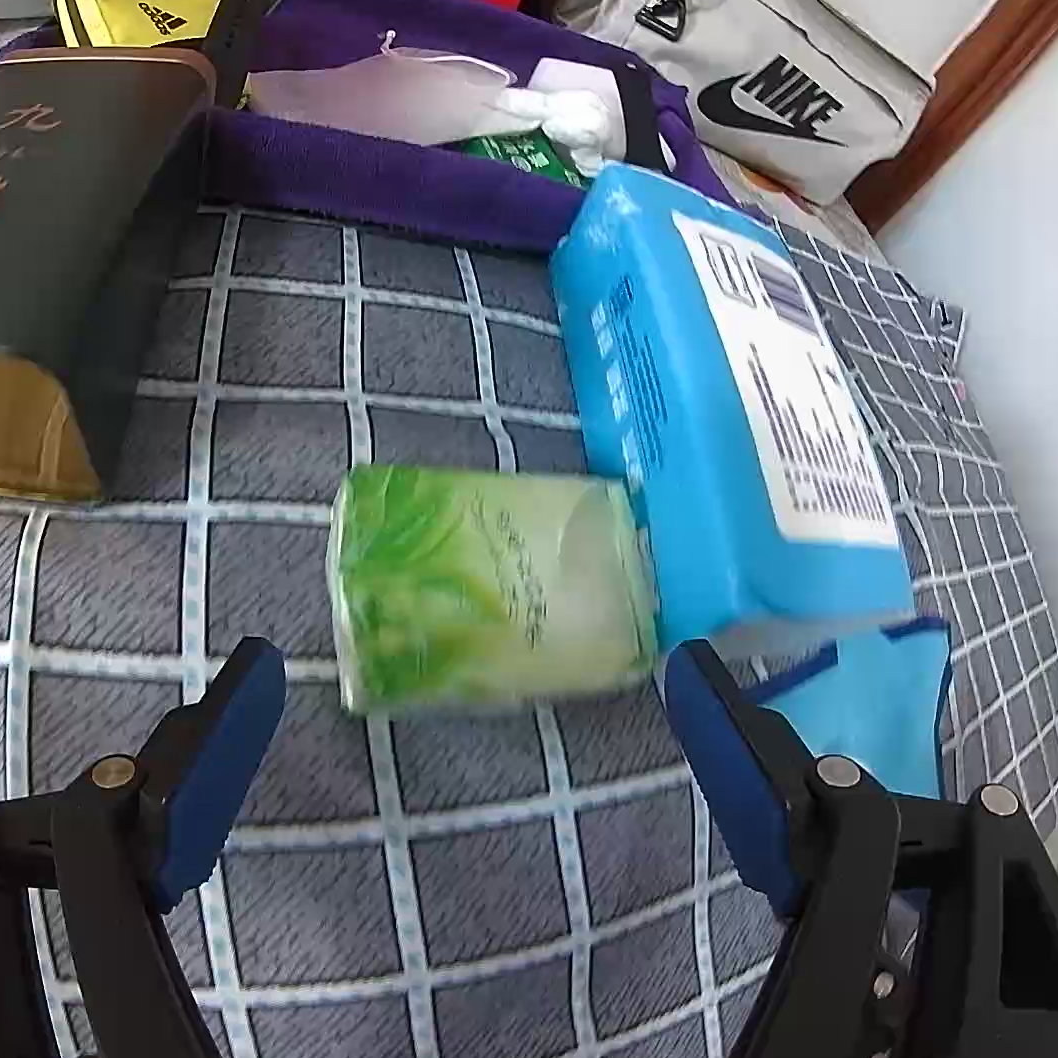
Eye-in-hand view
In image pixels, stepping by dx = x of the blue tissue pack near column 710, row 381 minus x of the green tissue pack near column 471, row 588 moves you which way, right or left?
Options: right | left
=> right
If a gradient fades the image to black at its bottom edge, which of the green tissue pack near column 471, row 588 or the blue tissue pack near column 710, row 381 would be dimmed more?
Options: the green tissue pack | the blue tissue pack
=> the green tissue pack
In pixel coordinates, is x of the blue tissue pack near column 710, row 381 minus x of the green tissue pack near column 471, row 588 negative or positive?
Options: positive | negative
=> positive
